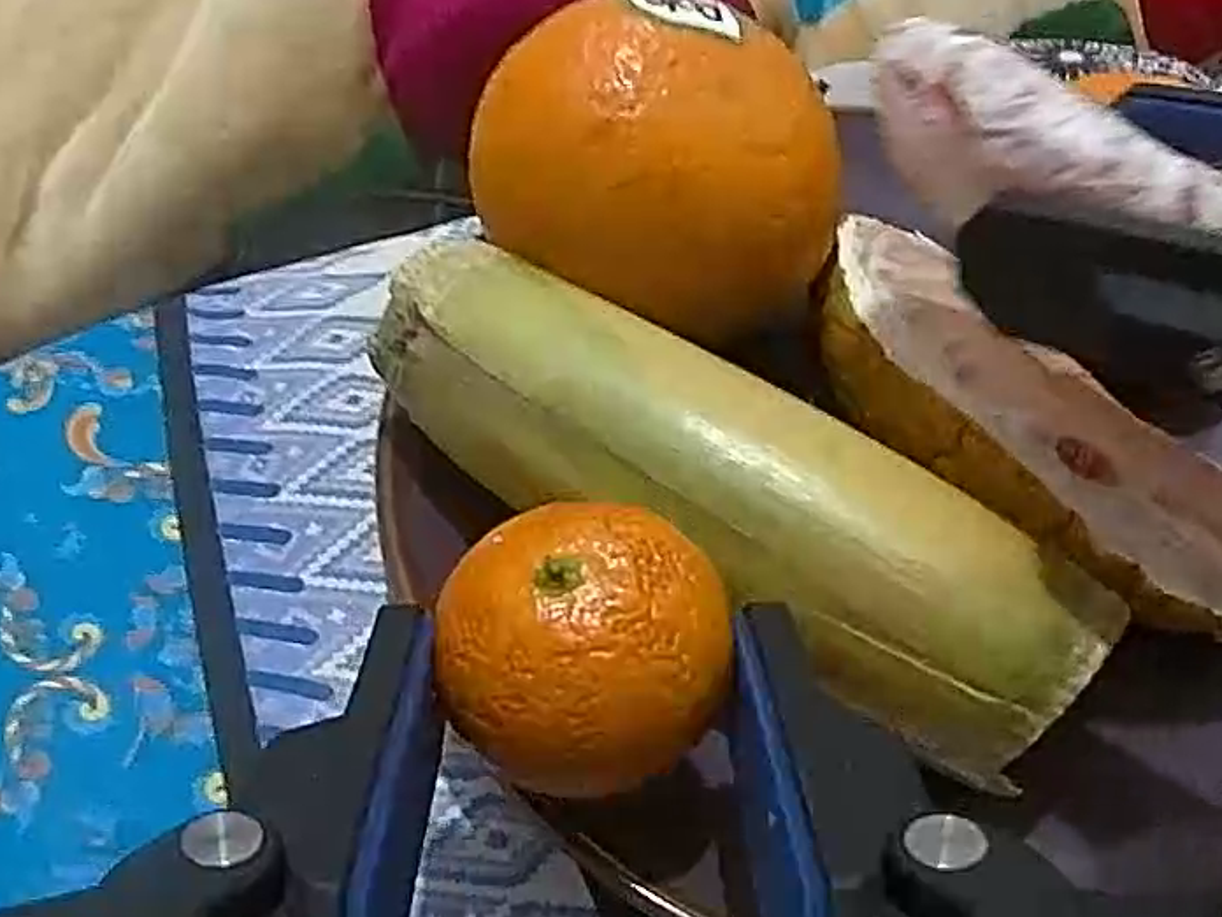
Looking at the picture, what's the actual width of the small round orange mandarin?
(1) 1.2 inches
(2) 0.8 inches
1

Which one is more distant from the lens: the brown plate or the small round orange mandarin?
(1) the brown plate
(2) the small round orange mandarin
1

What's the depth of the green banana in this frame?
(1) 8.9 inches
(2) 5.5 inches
2

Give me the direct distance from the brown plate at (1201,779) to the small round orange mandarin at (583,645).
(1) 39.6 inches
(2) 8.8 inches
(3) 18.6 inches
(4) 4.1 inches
4

